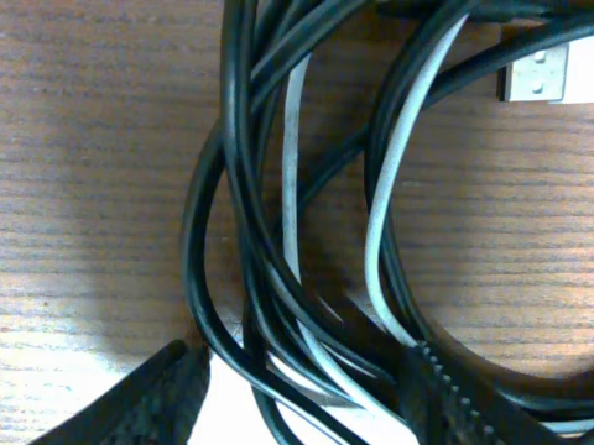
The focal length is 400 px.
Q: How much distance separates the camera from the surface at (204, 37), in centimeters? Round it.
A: Depth: 8 cm.
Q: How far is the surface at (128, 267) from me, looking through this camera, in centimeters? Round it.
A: 9 cm, roughly.
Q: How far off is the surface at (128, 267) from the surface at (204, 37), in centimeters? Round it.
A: Just about 5 cm.
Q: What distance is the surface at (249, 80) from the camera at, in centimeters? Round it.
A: I'd say 7 cm.
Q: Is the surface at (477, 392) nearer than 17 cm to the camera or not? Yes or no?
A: Yes
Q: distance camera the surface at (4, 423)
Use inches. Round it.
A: That's 4 in.
